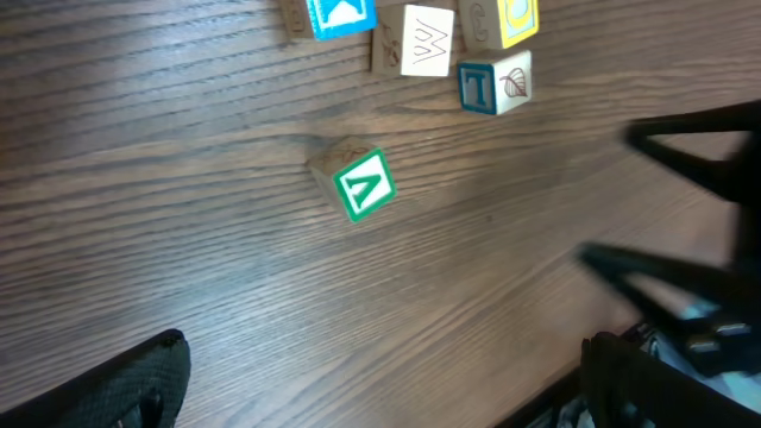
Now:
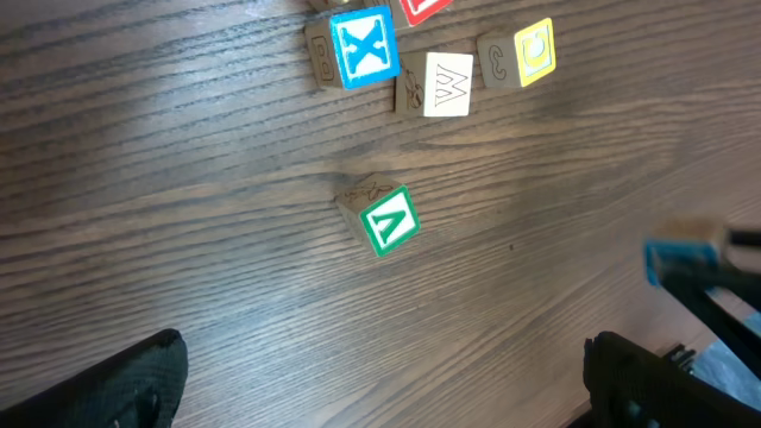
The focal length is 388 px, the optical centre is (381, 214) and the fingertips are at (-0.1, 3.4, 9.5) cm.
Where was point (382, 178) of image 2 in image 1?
[357, 141]
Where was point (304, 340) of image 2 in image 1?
[276, 310]
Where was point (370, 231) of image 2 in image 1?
[343, 195]
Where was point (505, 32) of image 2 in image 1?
out of view
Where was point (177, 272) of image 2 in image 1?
[138, 237]
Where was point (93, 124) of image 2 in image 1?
[32, 67]
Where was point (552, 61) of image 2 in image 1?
[535, 23]
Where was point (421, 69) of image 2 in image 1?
[399, 23]
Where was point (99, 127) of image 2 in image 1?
[40, 72]
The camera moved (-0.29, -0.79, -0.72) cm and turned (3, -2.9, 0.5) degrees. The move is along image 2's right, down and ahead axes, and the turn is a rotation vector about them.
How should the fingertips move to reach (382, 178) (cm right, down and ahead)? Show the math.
Same point in image 1: (357, 141)
Lens distortion: small
With the camera's turn undone = (357, 141) rotated by (-3, 2.9, -0.5) degrees = (376, 162)
Parallax in y = 162 − 178 = -16 px
Pixels from centre = 162 − 214 = -52 px
Depth = (focal length × move down − pixels from centre × move ahead) / parallax = (388 × (-0.79) − (-52) × (-0.72)) / (-16) = (-306.52 − 37.44) / (-16) = -343.96 / (-16) = 21.5 cm
Right of the camera = (x − centre x) × depth / focal length = (382 − 381) × 21.5 / 388 = 0.1 cm
Down from the camera = (y − centre y) × depth / focal length = (178 − 214) × 21.5 / 388 = -2.0 cm
Offset = (right, down, depth) − fingertips = (0.1, -2.0, 21.5) − (-0.1, 3.4, 9.5) = (0.2, -5.4, 12.0) cm
Would closing now pinch that exact spot? no
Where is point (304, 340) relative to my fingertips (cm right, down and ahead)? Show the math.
Same point in image 1: (276, 310)
Lens distortion: small
With the camera's turn undone = (276, 310) rotated by (-3, 2.9, -0.5) degrees = (296, 331)
Parallax in y = 331 − 340 = -9 px, too small to triangulate
Depth ≈ 23.1 cm
Right of the camera = (x − centre x) × depth / focal length = (304 − 381) × 23.1 / 388 = -4.6 cm
Down from the camera = (y − centre y) × depth / focal length = (340 − 214) × 23.1 / 388 = 7.5 cm
Offset = (right, down, depth) − fingertips = (-4.6, 7.5, 23.1) − (-0.1, 3.4, 9.5) = (-4.5, 4.1, 13.6) cm
Would closing now pinch that exact spot? no
